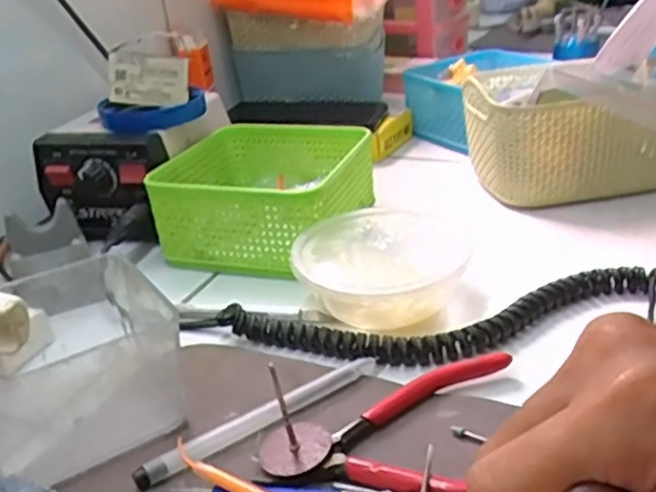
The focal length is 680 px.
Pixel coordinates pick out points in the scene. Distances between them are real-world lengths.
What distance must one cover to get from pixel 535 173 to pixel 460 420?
238 millimetres

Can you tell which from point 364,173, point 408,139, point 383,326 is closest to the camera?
point 383,326

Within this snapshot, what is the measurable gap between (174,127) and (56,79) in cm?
15.3

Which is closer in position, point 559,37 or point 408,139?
point 408,139

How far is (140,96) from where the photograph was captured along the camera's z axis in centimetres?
49.2

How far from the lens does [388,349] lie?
0.36 m

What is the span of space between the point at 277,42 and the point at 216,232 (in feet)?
1.16

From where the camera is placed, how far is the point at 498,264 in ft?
1.87

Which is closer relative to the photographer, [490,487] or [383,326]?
[490,487]

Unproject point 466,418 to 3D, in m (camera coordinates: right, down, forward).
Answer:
(0.065, 0.081, 0.315)

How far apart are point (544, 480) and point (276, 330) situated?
0.23m

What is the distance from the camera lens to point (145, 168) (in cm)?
48.7

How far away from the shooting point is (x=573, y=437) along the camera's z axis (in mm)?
160

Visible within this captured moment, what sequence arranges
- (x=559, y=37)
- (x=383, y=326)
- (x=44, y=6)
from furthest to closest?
(x=559, y=37), (x=44, y=6), (x=383, y=326)

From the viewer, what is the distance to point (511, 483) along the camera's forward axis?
0.17 meters

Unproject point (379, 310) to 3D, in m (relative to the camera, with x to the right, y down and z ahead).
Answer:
(0.028, 0.035, 0.366)

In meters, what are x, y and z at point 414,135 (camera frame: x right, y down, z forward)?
(0.088, -0.113, 0.691)

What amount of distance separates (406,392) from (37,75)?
1.432 ft

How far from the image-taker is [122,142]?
485mm

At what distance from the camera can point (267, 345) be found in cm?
38.5

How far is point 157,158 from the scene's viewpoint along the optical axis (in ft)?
1.60

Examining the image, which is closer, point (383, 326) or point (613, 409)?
point (613, 409)

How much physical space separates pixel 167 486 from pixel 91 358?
65 mm
